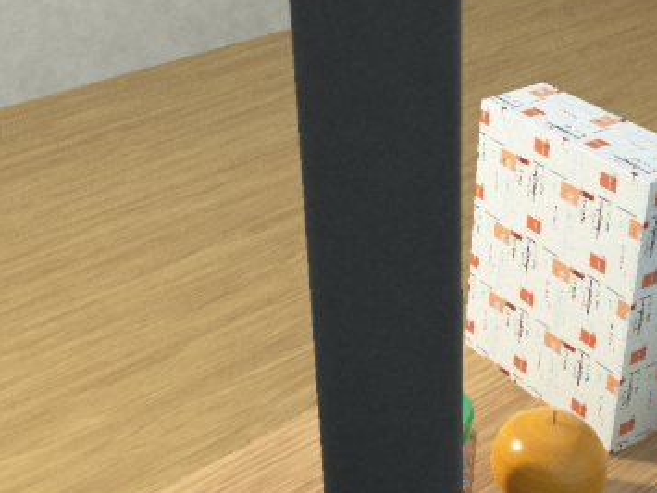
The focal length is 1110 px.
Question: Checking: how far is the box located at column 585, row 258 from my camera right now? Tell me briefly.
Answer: Roughly 775 millimeters from the viewpoint.

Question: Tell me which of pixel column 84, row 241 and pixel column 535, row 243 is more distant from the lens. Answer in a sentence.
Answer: The more distant is pixel column 84, row 241.

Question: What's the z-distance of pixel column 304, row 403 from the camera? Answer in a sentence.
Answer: It's 2240 millimeters away.

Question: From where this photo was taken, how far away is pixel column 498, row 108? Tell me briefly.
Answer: 806 millimeters from the camera.

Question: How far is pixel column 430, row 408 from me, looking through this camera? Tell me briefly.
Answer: 432 millimeters, roughly.

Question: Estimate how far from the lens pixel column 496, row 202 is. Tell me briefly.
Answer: 840 millimeters or so.

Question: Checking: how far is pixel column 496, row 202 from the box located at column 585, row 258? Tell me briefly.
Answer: Roughly 90 millimeters in a straight line.

